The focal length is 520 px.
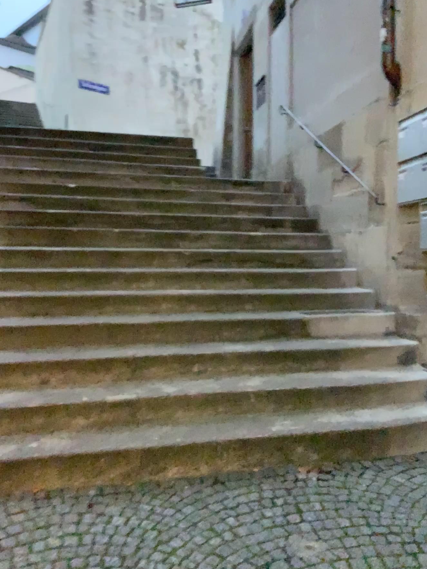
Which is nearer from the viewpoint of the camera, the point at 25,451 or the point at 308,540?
the point at 308,540

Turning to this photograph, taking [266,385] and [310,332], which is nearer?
[266,385]

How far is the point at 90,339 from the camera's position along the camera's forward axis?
326cm

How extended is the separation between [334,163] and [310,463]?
3073 millimetres

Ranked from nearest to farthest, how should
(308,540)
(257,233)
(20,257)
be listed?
(308,540) < (20,257) < (257,233)

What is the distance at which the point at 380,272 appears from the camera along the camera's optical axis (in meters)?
4.07

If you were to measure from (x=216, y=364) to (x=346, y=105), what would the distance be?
111 inches

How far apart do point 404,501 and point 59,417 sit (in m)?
1.74

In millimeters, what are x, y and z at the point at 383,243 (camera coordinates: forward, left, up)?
(3933, -1286, 313)

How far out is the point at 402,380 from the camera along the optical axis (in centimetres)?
328

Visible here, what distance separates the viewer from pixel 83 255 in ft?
13.7

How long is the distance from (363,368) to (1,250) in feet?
9.33

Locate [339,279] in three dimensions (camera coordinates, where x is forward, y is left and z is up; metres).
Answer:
(4.37, -1.06, 0.04)

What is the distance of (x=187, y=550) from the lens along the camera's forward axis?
2.00m

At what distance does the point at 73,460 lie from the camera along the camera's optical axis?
8.41 ft

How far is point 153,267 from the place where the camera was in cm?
416

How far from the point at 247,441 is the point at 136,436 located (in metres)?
0.59

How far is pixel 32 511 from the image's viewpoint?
2.22 metres

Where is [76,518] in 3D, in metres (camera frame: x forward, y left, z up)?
(2.18, 0.57, -0.98)

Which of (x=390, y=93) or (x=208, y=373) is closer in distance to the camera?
(x=208, y=373)

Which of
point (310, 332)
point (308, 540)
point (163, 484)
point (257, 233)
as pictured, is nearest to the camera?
point (308, 540)

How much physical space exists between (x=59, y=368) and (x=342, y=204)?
2897 millimetres

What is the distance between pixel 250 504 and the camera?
234cm
